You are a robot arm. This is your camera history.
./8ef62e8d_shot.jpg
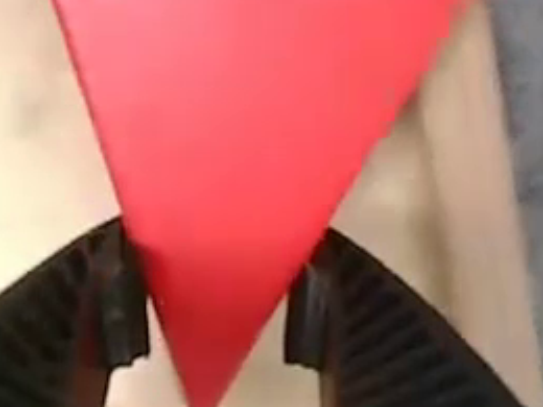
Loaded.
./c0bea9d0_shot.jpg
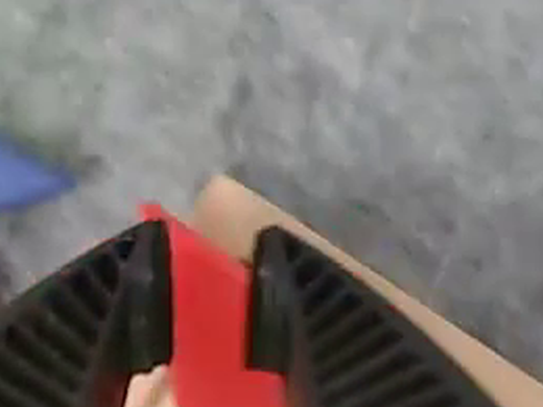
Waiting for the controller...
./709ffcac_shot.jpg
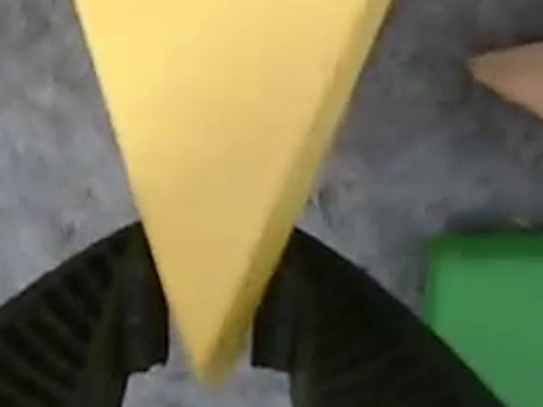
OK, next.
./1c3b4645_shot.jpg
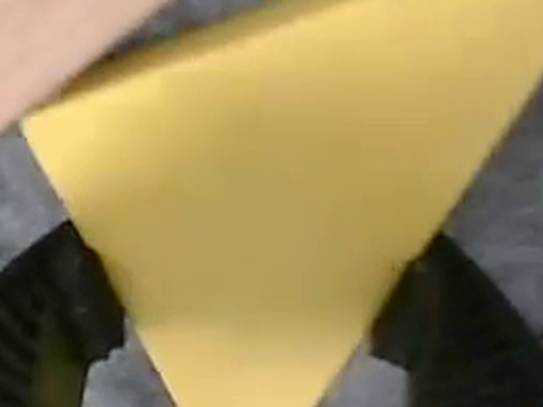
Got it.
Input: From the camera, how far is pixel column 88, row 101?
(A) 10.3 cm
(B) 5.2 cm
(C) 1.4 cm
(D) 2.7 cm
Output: A
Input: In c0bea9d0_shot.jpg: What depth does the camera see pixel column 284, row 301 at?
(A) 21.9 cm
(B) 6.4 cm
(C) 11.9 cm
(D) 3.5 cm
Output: C
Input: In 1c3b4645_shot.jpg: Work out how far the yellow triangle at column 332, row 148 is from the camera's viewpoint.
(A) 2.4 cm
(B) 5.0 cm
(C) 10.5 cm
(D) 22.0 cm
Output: C
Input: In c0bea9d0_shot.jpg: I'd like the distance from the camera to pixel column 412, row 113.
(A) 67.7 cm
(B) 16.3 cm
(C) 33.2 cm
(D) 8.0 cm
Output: B
